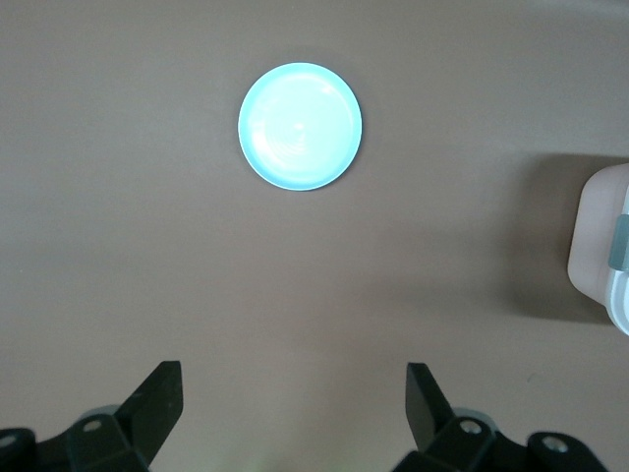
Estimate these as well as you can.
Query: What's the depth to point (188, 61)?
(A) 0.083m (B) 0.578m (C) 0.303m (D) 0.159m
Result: (B)
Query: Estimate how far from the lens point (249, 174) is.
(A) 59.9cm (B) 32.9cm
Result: (A)
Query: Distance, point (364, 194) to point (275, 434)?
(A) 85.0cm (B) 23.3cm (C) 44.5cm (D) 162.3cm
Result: (C)
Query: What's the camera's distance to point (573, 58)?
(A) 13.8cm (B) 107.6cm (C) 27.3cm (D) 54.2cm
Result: (D)
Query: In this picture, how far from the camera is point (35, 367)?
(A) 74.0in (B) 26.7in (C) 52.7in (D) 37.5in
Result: (B)
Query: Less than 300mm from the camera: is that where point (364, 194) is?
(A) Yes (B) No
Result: (B)
